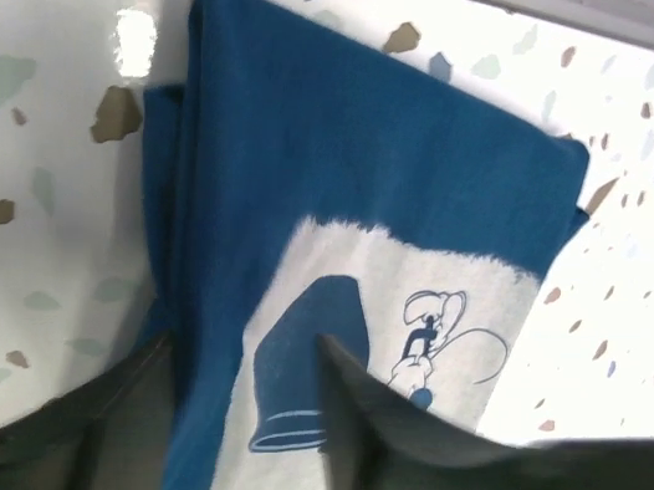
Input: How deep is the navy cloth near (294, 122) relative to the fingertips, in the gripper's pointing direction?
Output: Roughly 0.07 metres ahead of the tips.
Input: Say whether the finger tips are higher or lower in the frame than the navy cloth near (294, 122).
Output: In the frame, the finger tips appear lower than the navy cloth near (294, 122).
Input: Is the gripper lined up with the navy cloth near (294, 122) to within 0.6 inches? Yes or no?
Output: No.
